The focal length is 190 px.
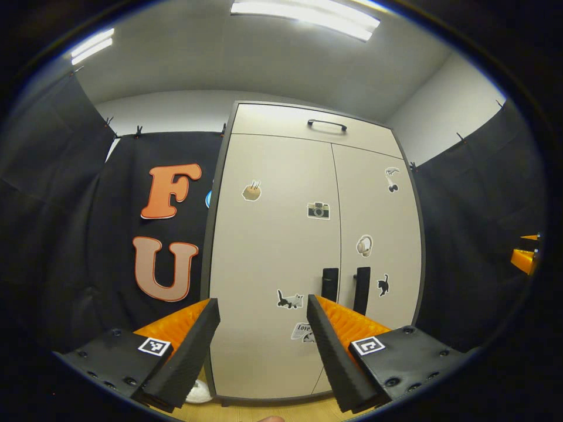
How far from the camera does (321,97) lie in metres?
2.114

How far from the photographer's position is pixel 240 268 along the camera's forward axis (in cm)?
32.9

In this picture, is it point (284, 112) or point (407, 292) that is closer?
point (407, 292)

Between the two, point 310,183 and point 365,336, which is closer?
point 365,336

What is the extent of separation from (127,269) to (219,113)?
2030 millimetres

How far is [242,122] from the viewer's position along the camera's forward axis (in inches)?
17.96

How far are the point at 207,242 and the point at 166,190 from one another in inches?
25.39

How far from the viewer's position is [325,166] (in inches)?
17.00

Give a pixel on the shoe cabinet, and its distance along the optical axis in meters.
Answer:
[297,234], 0.366 meters

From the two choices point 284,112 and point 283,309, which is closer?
point 283,309

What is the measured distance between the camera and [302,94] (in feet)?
6.916

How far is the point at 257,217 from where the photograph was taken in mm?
366

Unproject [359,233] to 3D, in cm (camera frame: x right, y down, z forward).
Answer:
(17.2, 5.5, 38.2)

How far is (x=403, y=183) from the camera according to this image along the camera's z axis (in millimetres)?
441

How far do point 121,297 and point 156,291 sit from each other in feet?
0.842

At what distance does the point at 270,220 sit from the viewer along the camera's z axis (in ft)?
1.210

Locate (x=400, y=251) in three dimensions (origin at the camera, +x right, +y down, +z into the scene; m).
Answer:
(0.287, 0.106, 0.375)

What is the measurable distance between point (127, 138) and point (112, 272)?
0.940 metres
